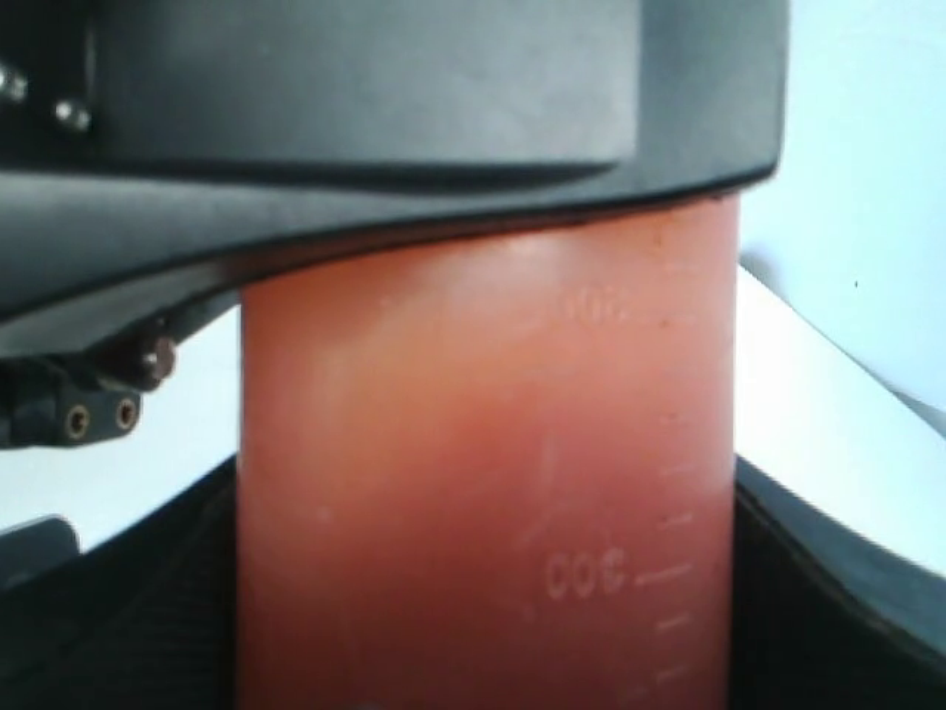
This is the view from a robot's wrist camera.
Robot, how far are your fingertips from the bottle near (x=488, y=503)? 47 millimetres.
